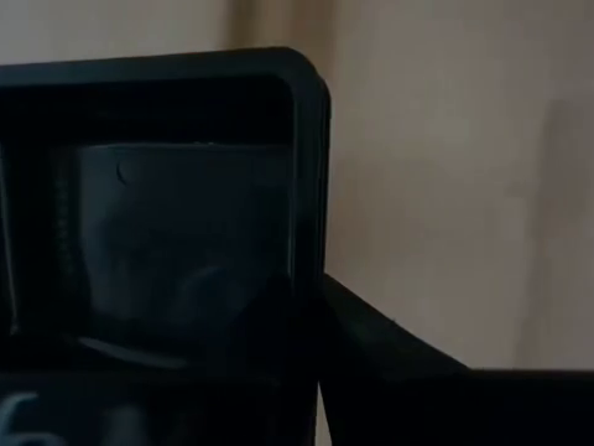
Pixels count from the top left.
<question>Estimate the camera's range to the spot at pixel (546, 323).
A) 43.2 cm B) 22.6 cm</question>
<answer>B) 22.6 cm</answer>
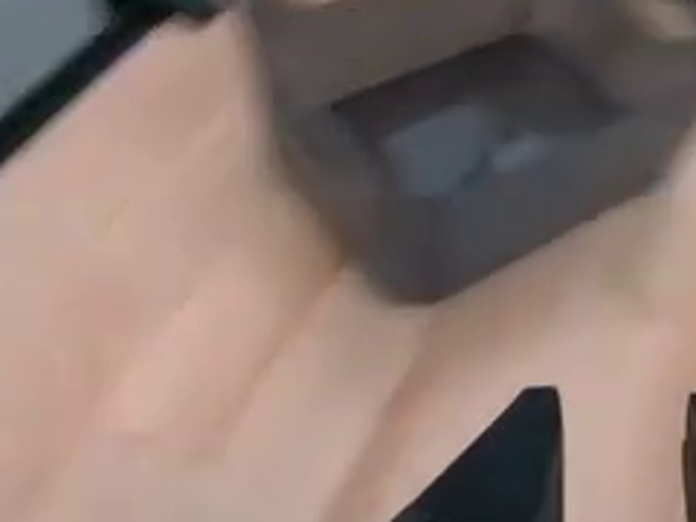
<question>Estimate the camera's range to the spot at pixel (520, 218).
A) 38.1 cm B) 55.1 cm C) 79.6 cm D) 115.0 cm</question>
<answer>A) 38.1 cm</answer>
